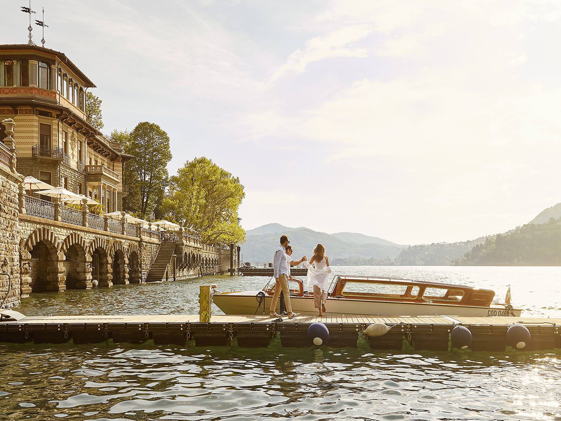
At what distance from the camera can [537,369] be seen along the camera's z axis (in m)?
11.9

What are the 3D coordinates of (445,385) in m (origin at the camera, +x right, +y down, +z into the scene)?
(3.24, 3.43, 10.36)

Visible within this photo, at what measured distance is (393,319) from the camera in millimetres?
14871

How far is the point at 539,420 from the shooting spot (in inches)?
325

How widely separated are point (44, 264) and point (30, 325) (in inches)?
797

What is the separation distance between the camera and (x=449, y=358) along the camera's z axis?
13000 mm

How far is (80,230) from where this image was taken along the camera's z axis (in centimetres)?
3461

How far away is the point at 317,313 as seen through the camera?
637 inches

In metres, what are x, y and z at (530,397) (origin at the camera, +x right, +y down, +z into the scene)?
(4.54, 3.38, 9.58)

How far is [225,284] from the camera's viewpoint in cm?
5368

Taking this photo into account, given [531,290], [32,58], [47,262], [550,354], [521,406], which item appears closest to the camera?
[521,406]

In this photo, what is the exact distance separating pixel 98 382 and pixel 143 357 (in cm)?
257

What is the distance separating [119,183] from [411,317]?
48.9 metres

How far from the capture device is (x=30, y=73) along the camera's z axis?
1648 inches

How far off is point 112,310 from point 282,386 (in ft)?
49.6

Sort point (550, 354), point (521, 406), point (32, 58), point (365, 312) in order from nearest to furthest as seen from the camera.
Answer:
1. point (521, 406)
2. point (550, 354)
3. point (365, 312)
4. point (32, 58)

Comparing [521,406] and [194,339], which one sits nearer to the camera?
[521,406]

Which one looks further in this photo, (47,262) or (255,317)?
(47,262)

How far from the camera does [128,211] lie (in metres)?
69.5

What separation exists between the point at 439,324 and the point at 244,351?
511 centimetres

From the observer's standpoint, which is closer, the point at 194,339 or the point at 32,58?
the point at 194,339

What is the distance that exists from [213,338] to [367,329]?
4.01 metres

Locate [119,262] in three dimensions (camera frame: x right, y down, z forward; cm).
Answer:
(-1342, 437, 4414)
